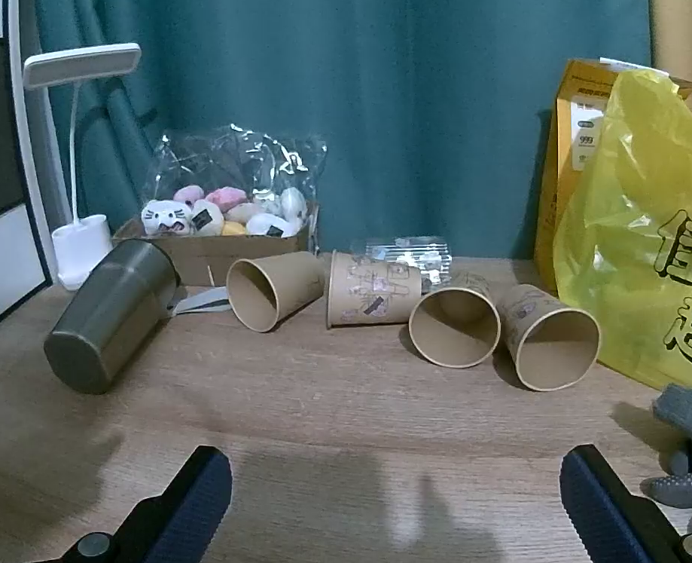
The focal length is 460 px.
Q: Let me know how far beyond the spot at pixel x=544, y=454 the spot at pixel x=210, y=224 sits along the viewing direction. Give it in centimetres.
A: 24.7
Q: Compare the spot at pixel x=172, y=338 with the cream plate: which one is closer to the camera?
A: no cream plate in this image
